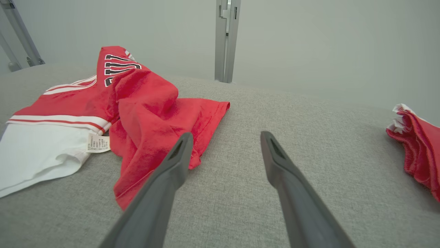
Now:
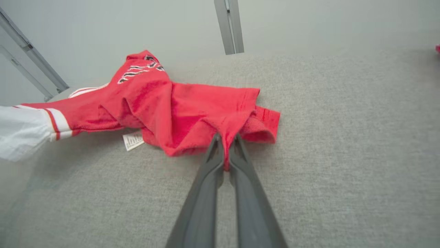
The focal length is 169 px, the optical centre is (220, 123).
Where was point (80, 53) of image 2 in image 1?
[65, 30]
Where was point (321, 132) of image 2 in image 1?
hidden
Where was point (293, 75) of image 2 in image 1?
[267, 121]
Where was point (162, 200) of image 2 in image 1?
[110, 223]
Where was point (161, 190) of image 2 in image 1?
[113, 212]
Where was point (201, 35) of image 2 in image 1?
[196, 52]
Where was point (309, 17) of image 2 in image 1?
[293, 67]
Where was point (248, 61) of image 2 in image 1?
[231, 95]
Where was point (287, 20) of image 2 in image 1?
[275, 64]
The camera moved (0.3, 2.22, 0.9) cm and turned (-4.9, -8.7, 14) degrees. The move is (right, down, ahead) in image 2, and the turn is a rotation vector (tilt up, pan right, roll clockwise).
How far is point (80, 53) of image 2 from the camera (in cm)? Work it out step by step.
In image 1: (65, 30)
Lens distortion: too large to triangulate
Depth by eye ≈ 80.1 cm
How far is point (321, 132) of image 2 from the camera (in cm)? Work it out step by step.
In image 1: hidden, so can't triangulate
Depth by eye ≈ 16.5 cm
